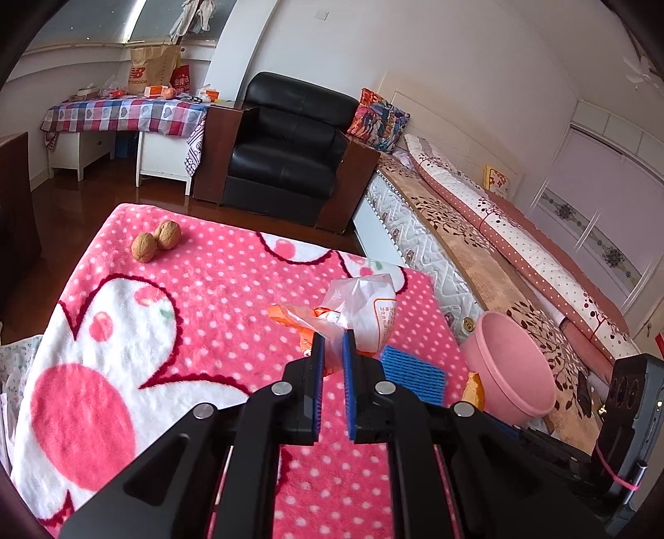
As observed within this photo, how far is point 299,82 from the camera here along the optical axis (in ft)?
4.417

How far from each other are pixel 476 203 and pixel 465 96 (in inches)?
54.26

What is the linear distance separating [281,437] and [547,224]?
3.293 m

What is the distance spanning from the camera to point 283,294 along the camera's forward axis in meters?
0.293

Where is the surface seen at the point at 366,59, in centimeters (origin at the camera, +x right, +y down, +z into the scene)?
(23.3, -151.9, 133.7)

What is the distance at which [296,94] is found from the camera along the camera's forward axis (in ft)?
4.421

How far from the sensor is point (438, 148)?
173.1cm

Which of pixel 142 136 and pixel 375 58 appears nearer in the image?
pixel 142 136

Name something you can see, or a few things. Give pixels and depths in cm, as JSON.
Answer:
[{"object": "pink dotted blanket", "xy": [208, 299], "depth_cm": 24.3}, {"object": "black armchair", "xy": [291, 149], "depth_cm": 128.5}, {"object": "bed", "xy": [477, 232], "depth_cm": 87.0}, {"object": "bucket", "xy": [511, 365], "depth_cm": 41.1}]

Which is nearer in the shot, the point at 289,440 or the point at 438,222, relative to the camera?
the point at 289,440

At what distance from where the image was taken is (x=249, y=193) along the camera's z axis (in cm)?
121.7

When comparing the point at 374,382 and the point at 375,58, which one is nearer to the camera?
the point at 374,382

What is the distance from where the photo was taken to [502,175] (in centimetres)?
187.2

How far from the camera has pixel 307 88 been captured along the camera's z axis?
4.450 ft

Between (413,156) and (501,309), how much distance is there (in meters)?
1.163

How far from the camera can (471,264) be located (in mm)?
638

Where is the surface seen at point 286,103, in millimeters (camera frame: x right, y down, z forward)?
(-301, -1090, 1364)

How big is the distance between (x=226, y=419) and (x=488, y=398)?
0.357m
